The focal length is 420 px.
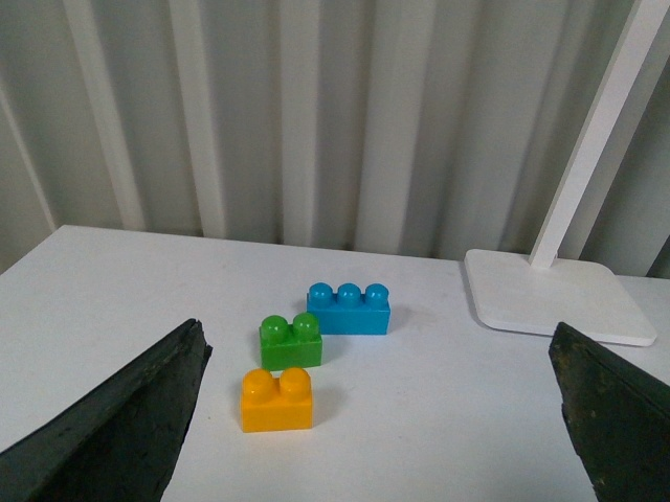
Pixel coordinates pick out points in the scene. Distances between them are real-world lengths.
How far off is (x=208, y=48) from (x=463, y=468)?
0.570 meters

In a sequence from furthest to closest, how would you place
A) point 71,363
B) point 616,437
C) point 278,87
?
point 278,87
point 71,363
point 616,437

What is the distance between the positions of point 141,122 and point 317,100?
0.915 feet

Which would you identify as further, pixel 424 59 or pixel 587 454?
pixel 424 59

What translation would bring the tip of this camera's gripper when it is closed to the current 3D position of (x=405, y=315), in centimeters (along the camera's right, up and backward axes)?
(8.3, -5.7, -44.3)

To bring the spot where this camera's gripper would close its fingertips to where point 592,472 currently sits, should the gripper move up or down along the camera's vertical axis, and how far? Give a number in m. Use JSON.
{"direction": "down", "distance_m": 0.026}

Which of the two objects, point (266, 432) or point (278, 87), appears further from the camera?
point (278, 87)

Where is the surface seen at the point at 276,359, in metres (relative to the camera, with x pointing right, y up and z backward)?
(-0.060, -0.107, -0.439)

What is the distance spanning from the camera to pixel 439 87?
58.3 cm

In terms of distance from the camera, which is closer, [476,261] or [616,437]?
[616,437]

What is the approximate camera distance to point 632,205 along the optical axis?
2.061ft

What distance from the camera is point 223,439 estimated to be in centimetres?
38.1

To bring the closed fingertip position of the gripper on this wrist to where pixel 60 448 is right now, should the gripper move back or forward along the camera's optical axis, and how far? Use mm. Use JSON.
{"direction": "back", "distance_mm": 41}

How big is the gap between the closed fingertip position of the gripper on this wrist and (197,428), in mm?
347

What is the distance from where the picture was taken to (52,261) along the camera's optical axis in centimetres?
60.1

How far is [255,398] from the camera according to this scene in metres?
0.363

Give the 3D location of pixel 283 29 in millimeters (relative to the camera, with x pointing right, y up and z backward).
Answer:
(-64, 289, -527)

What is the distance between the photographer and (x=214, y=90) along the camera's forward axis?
577 mm

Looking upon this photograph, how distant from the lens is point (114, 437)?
0.066m

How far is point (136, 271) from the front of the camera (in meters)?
0.595

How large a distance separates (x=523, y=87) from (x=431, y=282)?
0.294 meters

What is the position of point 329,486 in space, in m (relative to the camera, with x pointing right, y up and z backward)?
(-0.004, -0.194, -0.351)

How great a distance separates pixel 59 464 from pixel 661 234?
2.562ft

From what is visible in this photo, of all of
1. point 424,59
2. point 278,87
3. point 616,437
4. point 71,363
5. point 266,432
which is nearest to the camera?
point 616,437

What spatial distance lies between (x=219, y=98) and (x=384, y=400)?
1.496 feet

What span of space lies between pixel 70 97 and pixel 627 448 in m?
0.762

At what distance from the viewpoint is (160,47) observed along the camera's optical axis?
57.6 centimetres
